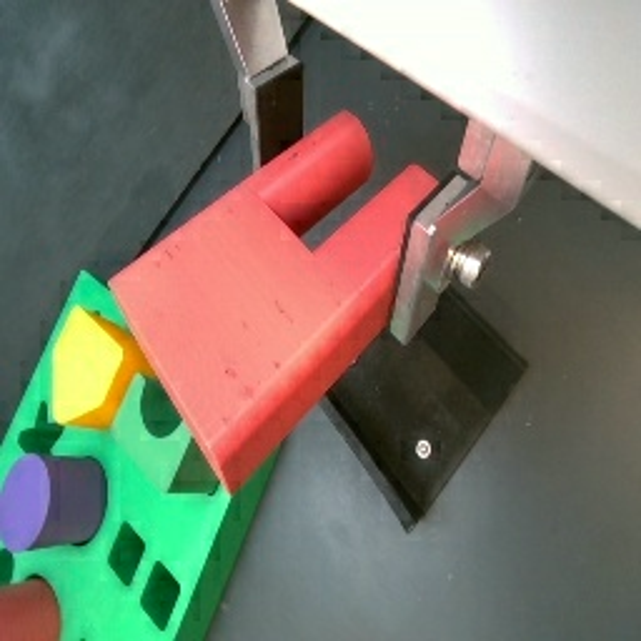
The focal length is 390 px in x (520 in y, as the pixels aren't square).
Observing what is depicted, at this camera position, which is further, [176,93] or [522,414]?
[176,93]

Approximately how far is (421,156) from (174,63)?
0.248 metres

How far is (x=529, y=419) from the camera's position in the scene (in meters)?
0.270

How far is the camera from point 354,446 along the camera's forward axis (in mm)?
250

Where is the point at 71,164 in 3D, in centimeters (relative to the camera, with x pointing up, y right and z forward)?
(11.6, -23.4, 37.7)

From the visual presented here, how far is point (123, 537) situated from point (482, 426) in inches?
11.02

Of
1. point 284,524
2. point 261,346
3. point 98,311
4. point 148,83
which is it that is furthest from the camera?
point 148,83

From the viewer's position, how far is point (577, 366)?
0.267 m

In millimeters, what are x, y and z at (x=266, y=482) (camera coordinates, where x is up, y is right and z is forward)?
(-98, -38, 321)

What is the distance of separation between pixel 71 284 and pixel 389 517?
354 mm

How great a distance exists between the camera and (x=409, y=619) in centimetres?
26.9

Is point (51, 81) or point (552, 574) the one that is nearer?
point (552, 574)

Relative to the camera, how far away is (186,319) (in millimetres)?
123

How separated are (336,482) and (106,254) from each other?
29.2 cm

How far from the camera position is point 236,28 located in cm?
14.2

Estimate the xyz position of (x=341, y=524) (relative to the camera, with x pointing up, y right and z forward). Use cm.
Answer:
(-11.5, 2.2, 29.7)

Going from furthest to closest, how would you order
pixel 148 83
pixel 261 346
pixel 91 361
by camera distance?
pixel 148 83 > pixel 91 361 > pixel 261 346

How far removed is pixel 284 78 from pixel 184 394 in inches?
4.00

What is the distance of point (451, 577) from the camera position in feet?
0.871

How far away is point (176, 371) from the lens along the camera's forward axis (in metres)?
0.114

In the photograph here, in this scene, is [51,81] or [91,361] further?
[51,81]

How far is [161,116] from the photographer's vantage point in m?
0.388

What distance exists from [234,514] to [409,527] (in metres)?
0.136
